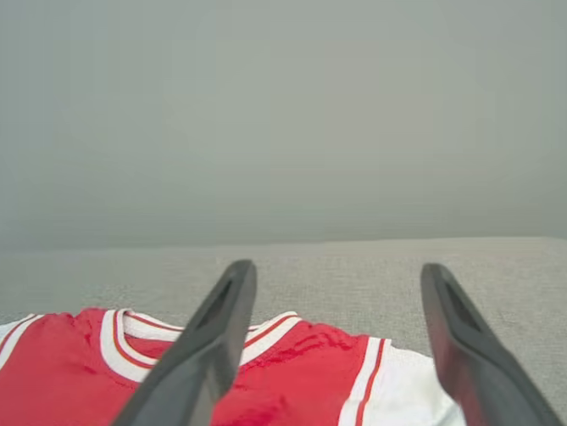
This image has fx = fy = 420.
Compute the depth of the garment located at <63, 398> in camera coordinates. Use centimeters. Answer: 29.5
Compute the depth of pixel <102, 239> in camera coordinates. Use centimeters. Answer: 78.9
Compute the depth of pixel <90, 378> in camera coordinates. Use centimeters. Answer: 30.9
Compute the depth of pixel <530, 37> in camera coordinates. Use centimeters. Answer: 47.7
